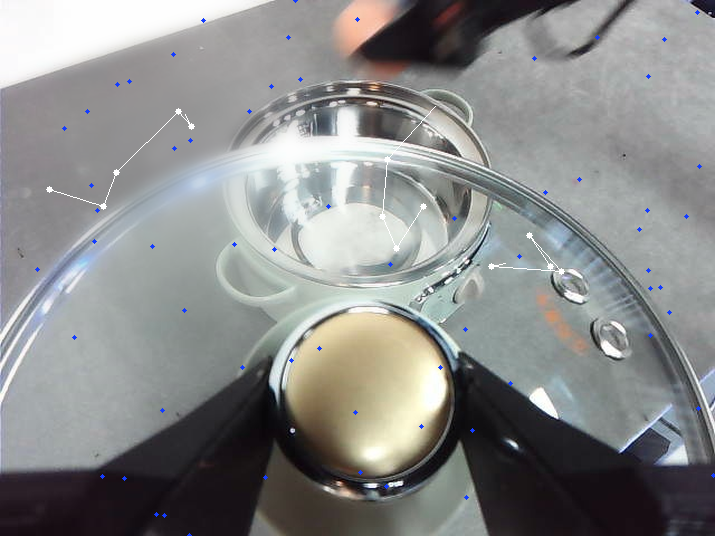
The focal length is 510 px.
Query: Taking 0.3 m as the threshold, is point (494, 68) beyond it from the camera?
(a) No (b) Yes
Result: b
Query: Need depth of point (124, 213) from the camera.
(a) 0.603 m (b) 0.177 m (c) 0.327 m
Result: b
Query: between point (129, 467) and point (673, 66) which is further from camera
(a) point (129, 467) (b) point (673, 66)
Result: b
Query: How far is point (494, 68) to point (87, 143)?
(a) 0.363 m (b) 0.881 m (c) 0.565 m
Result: c
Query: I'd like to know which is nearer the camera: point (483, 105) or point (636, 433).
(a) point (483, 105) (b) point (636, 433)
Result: b
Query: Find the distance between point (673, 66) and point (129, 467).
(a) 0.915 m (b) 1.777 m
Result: a
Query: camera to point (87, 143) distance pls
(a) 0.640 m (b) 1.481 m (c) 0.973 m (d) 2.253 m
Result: a
